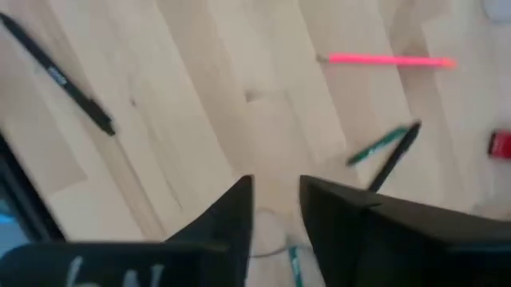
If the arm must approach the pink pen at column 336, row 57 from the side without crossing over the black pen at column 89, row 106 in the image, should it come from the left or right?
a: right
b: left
a
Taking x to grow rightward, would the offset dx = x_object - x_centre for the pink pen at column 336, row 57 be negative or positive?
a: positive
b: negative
a
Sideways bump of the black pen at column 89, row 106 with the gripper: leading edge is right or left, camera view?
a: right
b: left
b
